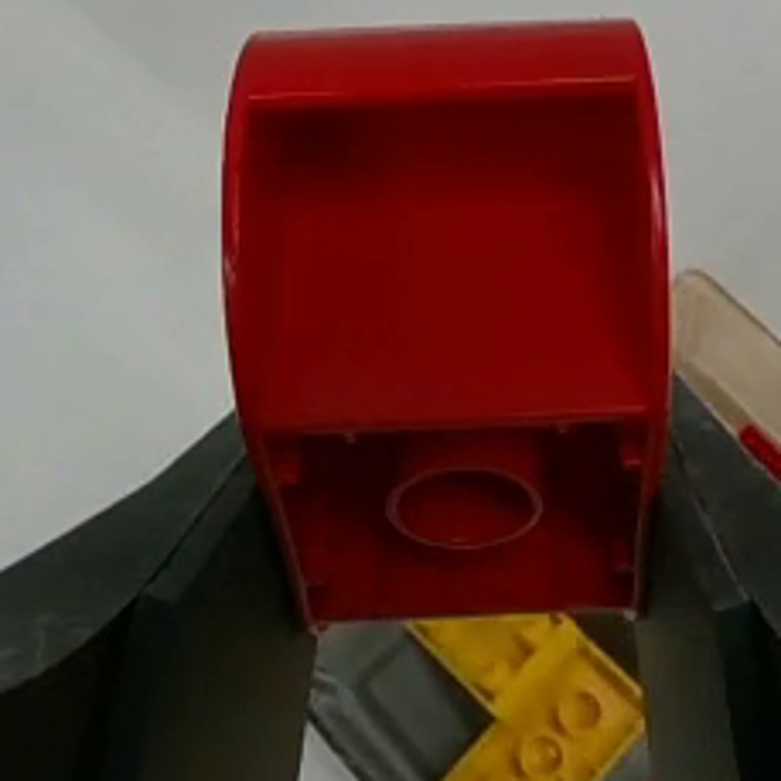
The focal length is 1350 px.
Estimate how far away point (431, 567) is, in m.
0.122
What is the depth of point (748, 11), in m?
0.496
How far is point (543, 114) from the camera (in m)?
0.107
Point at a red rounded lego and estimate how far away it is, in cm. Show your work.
Location: (445, 288)
Opposite edges: (229, 333), (669, 311)
Size in pixels = √((669 − 229)² + (333 − 311)²) = 441 px
True size ≈ 3.3 cm
Distance = focal length × true size ÷ size in pixels = 1350 × 3.3 ÷ 441 = 10.1 cm
